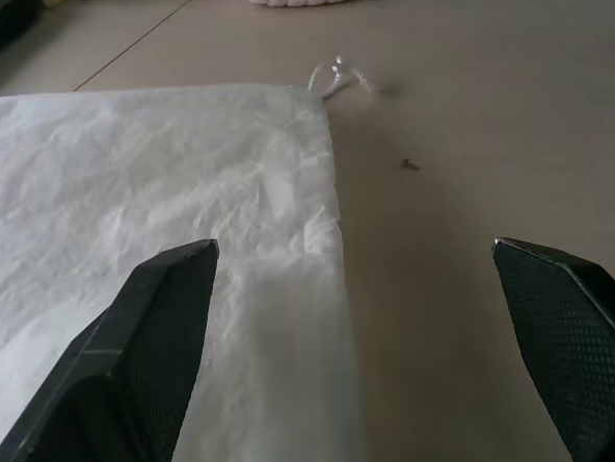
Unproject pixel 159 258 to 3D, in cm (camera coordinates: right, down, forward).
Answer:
(-3.0, 0.6, 8.4)

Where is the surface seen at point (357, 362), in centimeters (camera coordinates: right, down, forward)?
(1.3, 3.3, 10.3)

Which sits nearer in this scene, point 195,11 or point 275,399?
point 275,399

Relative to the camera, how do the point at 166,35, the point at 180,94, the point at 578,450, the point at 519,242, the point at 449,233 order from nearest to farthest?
the point at 578,450 < the point at 519,242 < the point at 449,233 < the point at 180,94 < the point at 166,35

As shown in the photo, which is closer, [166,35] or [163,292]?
[163,292]

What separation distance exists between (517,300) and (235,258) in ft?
0.257

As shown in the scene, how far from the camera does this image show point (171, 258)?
8.2 cm

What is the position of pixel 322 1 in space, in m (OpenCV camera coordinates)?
(0.010, -0.151, 0.266)

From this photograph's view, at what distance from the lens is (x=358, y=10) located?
0.826ft

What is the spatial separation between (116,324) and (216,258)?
0.038m

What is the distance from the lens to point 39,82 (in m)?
0.268

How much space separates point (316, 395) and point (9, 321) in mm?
89

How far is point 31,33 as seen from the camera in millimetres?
329

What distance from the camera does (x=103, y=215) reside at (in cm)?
14.1

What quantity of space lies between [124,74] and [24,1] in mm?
153

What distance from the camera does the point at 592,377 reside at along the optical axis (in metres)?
0.064

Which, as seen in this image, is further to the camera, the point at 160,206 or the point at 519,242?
the point at 160,206

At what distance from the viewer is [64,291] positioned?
121 mm

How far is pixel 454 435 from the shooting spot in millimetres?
89

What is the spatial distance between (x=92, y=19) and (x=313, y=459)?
14.31 inches

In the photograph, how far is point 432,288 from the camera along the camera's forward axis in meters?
0.116

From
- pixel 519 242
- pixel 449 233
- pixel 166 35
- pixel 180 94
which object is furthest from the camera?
pixel 166 35

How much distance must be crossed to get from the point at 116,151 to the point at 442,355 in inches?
5.37
